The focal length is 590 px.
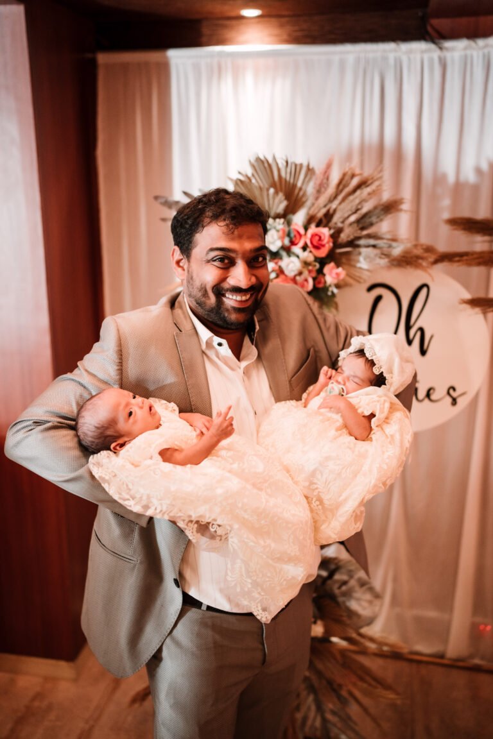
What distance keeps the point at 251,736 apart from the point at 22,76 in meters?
2.48

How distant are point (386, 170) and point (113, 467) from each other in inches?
73.3

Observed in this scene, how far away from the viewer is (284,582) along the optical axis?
1.54 m

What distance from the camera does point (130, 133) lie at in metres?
2.69

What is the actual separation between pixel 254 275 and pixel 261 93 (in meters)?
1.29

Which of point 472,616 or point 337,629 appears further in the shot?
point 472,616

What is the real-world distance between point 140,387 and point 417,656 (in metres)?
2.22

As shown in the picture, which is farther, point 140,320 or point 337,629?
point 337,629

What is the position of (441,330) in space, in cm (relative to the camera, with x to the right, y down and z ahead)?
(88, -17, 265)

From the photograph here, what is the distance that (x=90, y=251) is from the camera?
276cm

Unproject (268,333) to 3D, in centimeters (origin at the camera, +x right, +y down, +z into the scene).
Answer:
(7, -12, 191)

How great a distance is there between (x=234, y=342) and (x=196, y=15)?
5.20 feet

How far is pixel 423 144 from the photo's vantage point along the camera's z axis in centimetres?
256

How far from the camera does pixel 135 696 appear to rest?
2.46 m

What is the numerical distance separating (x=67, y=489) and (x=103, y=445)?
158mm

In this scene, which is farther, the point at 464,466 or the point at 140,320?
the point at 464,466

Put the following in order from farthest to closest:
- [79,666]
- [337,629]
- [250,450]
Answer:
1. [79,666]
2. [337,629]
3. [250,450]

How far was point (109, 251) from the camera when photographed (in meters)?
2.82

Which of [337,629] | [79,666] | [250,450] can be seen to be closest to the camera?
[250,450]

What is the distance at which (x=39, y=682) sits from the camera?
2768 mm

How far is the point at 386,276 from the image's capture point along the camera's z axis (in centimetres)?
258

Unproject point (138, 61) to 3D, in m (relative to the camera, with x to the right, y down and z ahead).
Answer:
(-0.47, -1.36, 2.60)

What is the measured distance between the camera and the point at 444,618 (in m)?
3.01
